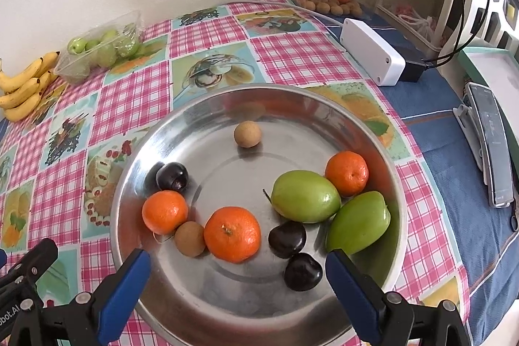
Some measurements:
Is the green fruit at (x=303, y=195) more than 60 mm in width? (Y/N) N
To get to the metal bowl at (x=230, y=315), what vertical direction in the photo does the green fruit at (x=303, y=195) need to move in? down
